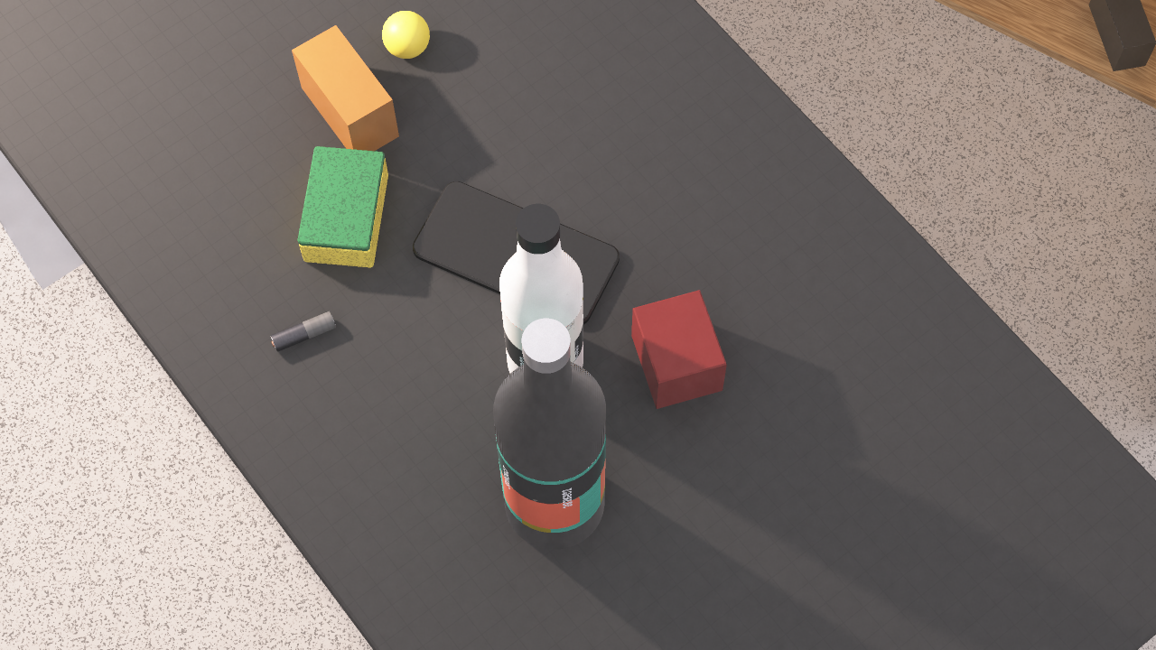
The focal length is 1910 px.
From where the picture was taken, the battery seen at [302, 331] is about 1.49 m away.
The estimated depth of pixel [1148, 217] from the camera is 2.37 m.
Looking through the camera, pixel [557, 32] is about 1.62 m away.
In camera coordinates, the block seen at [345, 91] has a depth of 1.53 m.
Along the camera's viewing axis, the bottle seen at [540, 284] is 1.33 m out.
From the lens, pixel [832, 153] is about 1.57 m away.
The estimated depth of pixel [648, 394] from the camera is 1.48 m.
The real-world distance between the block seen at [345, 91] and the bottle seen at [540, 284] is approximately 0.30 m.
